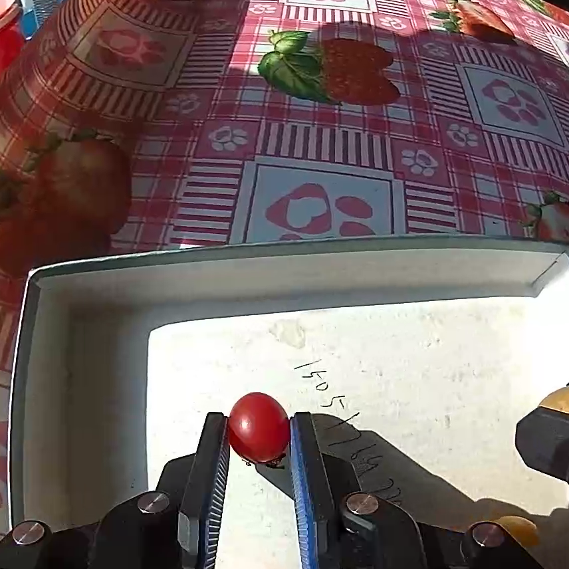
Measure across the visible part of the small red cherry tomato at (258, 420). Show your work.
True size ~ 2.2 cm
Endpoints: (258, 392), (258, 464)
Size in pixels = 464 - 392 = 72 px
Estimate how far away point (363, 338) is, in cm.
15.1
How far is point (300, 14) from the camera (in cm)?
24.1
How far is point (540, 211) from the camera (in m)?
0.176
